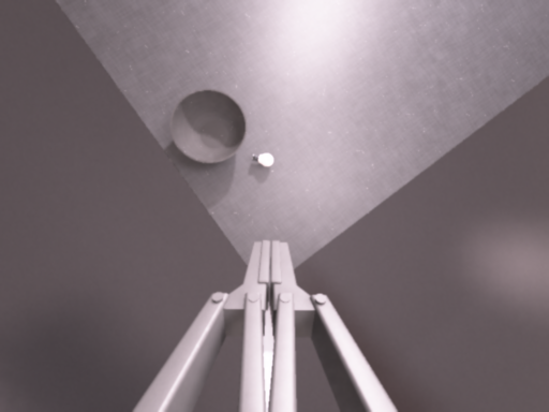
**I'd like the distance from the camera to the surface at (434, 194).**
1260 mm

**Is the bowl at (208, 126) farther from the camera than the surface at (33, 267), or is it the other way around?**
the surface at (33, 267)

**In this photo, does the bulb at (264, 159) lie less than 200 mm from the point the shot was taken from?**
no

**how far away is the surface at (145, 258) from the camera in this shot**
1096 mm

